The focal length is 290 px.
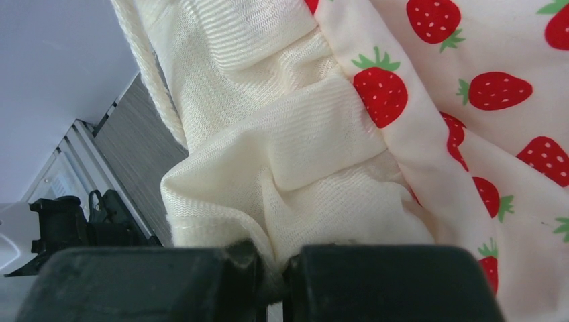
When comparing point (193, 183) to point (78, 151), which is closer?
point (193, 183)

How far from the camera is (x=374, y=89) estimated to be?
0.078m

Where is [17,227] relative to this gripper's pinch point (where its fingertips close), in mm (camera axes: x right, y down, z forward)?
(-267, 47, 146)

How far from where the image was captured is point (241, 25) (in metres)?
0.070

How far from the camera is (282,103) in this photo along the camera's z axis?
0.073m

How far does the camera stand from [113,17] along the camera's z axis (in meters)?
0.525

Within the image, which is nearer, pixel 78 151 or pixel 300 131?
pixel 300 131

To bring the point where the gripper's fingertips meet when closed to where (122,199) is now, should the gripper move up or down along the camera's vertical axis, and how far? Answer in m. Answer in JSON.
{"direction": "down", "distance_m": 0.040}

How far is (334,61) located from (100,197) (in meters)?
0.530

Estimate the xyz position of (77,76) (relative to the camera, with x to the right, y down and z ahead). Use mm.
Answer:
(-388, -169, 548)

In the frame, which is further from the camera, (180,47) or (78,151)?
(78,151)

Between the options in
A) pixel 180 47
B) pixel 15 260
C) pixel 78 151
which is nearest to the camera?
pixel 180 47

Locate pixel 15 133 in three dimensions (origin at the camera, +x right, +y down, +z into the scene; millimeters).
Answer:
(-499, -58, 539)

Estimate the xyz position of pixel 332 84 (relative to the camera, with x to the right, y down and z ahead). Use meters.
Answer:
(0.013, -0.021, 0.076)

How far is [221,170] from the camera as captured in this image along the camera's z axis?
0.075 metres

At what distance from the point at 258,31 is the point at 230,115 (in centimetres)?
2.2

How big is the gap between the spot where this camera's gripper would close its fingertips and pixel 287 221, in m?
0.076

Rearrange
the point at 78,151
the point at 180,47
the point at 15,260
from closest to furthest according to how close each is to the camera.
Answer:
the point at 180,47
the point at 15,260
the point at 78,151

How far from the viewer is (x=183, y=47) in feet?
0.235

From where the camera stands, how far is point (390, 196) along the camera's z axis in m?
0.078

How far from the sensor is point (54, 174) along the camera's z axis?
0.586 m

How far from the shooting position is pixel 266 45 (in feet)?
0.236

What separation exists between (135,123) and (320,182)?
0.518 metres

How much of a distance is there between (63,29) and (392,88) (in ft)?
2.012

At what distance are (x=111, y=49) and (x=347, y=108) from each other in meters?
0.627

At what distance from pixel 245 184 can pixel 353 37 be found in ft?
0.157

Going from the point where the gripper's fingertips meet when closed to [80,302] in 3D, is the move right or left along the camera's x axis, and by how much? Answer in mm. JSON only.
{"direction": "left", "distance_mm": 18}
